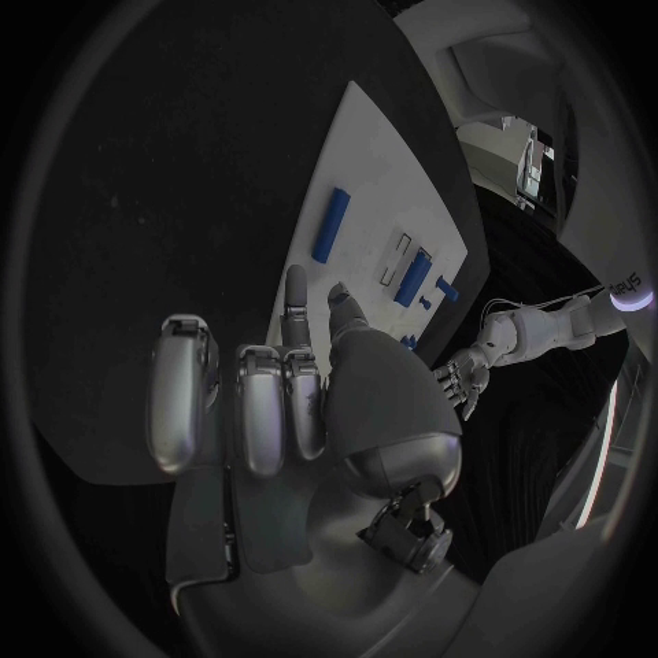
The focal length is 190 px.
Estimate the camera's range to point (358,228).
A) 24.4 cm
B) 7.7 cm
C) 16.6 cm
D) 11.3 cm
C
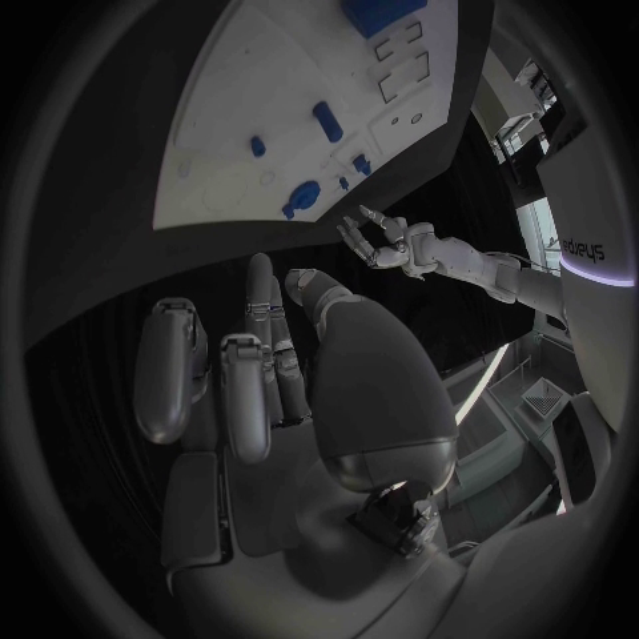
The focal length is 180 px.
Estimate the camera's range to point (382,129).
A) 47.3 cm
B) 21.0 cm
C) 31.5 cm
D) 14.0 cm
B
